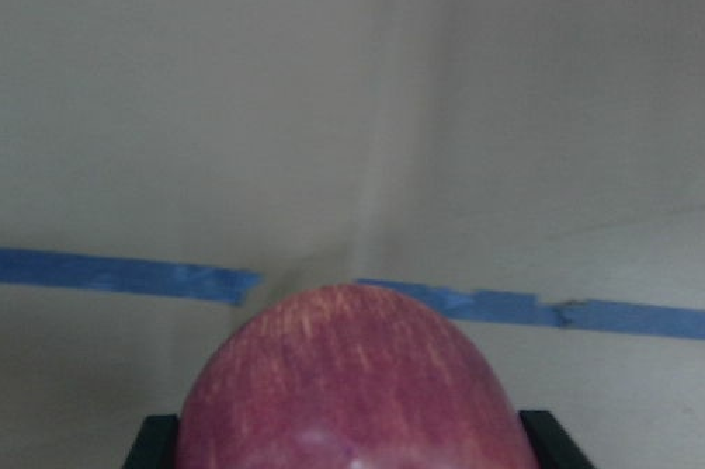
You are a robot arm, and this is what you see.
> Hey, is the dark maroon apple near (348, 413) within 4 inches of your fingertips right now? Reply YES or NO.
YES
